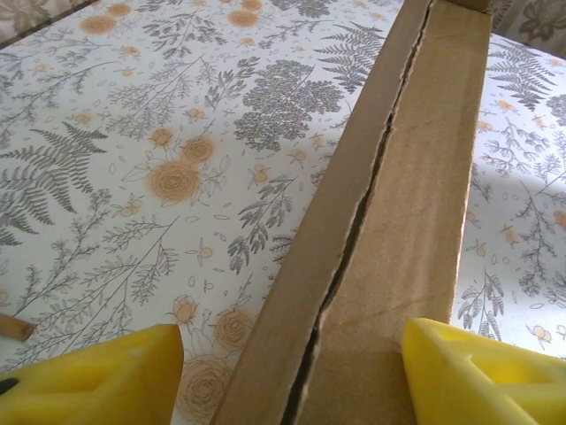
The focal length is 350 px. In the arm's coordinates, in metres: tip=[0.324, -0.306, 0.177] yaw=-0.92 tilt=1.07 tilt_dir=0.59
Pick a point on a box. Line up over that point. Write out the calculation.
Box: at (370, 265)
Going straight down, the gripper lands at: (292, 339)
Error right in the picture: about 0.024 m
Error up in the picture: about 0.022 m
Picture right, in the arm's axes = (cos(yaw), sin(yaw)) = (cos(-0.92), sin(-0.92)) = (0.606, -0.796)
Picture up, in the arm's axes = (-sin(yaw), cos(yaw)) = (0.796, 0.606)
Move = error right * picture right + error up * picture up = 0.024 * (0.606, -0.796) + 0.022 * (0.796, 0.606) = (0.032, -0.006) m
Goal = tip + move = (0.324, -0.306) + (0.032, -0.006) = (0.356, -0.312) m
Length of the move = sqrt(0.032^2 + (-0.006)^2) = 0.033 m
Already lined up (within 0.02 m)? 0.033 >= 0.02, so no
